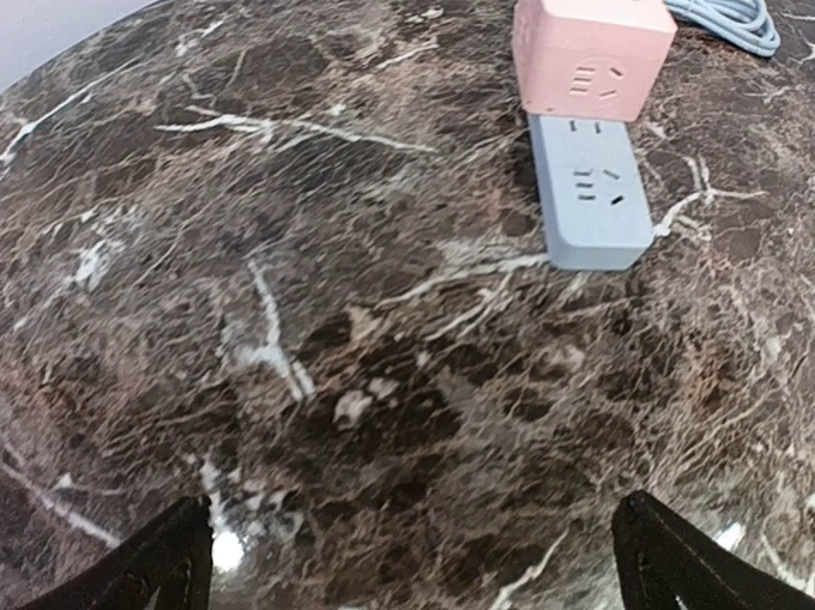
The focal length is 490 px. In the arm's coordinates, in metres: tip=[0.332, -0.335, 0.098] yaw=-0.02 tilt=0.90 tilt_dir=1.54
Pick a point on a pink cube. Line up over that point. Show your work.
Pink cube: at (594, 26)
Spot straight below the gripper: (416, 519)
Error right in the image ≈ 0.074 m
Error up in the image ≈ 0.170 m
Image right, in the arm's axes = (cos(yaw), sin(yaw)) = (cos(-0.02), sin(-0.02)) = (1.000, -0.020)
Image up, in the arm's axes = (-sin(yaw), cos(yaw)) = (0.020, 1.000)
Move = error right × image right + error up × image up = 0.074 × (1.000, -0.020) + 0.170 × (0.020, 1.000) = (0.077, 0.169) m
Target = tip + move = (0.332, -0.335) + (0.077, 0.169) = (0.409, -0.166) m
Distance to move = √(0.077² + 0.169²) = 0.186 m
Lined up before moving (within 0.02 m)? 0.186 ≥ 0.02, so no
